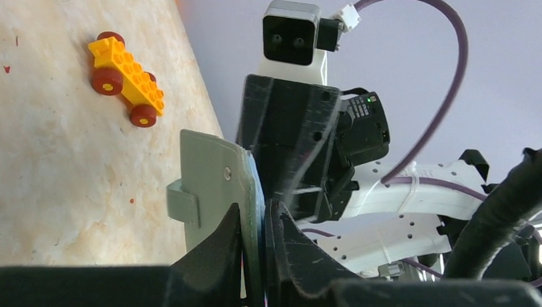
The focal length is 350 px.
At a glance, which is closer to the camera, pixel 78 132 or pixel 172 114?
pixel 78 132

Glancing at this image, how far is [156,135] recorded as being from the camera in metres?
0.439

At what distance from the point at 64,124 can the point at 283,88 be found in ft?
0.586

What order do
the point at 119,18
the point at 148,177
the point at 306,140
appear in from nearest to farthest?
the point at 306,140
the point at 148,177
the point at 119,18

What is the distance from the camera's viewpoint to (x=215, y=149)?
15.0 cm

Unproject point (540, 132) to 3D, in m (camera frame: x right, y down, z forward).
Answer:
(0.593, -0.045, 0.781)

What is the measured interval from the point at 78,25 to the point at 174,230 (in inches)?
9.62

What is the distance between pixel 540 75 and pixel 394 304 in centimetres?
90.1

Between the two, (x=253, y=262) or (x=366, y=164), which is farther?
(x=366, y=164)

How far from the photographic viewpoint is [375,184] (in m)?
0.409

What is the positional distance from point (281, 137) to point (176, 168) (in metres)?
0.254

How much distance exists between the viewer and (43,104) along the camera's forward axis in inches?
10.16

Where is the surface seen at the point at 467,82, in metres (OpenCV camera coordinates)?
(0.413, -0.148, 0.748)

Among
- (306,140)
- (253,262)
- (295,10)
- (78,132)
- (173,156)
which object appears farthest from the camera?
(173,156)

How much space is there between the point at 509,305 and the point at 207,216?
147 mm

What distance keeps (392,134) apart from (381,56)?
177 millimetres

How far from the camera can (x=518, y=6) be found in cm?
68.5

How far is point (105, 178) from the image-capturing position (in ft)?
1.018

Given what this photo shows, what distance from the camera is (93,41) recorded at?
347mm

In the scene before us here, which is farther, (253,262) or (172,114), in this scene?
(172,114)

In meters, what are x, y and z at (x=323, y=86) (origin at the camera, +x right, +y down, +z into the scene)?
(0.039, -0.050, 0.265)

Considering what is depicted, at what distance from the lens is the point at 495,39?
0.711m

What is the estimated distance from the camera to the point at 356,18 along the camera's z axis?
28.8 cm
